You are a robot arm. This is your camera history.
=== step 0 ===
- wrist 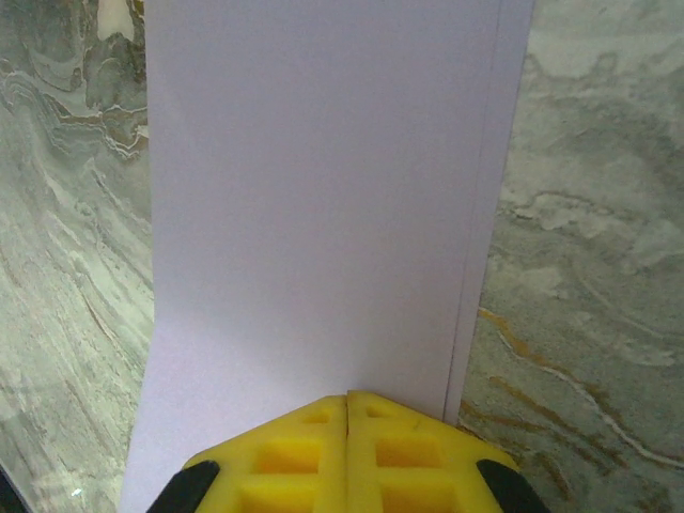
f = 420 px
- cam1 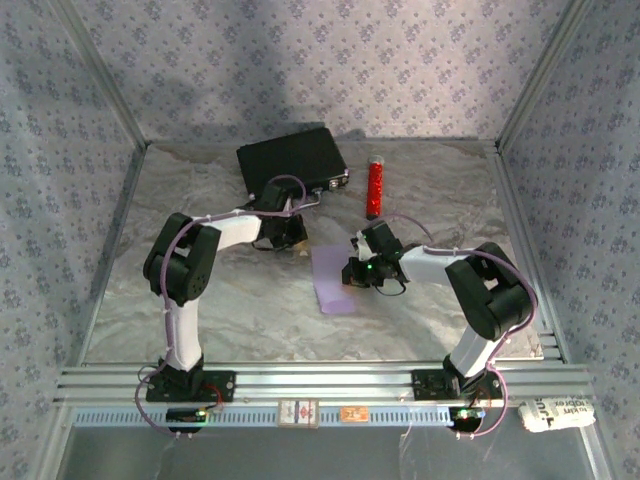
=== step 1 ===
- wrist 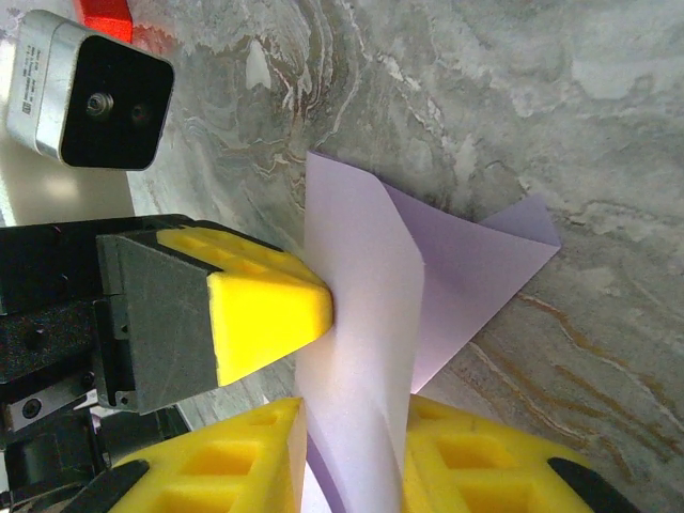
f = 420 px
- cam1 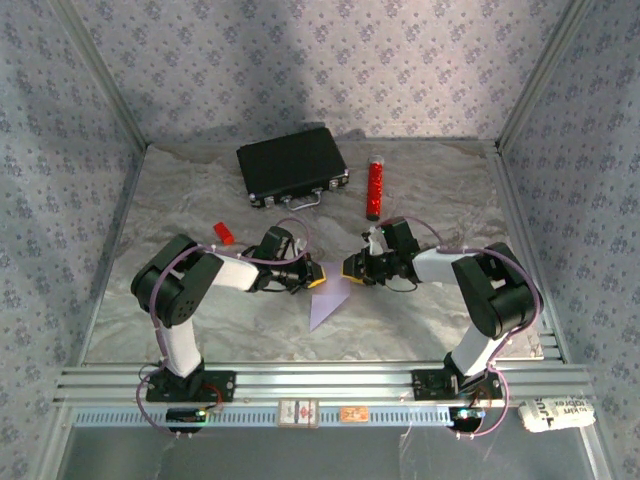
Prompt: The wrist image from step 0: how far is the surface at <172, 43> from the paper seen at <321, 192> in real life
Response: 6.3cm.

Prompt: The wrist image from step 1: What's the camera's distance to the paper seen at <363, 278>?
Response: 11.7cm.

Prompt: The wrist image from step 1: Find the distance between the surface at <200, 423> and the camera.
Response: 35.9cm.

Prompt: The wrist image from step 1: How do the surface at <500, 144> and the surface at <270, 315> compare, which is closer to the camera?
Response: The surface at <500, 144>.

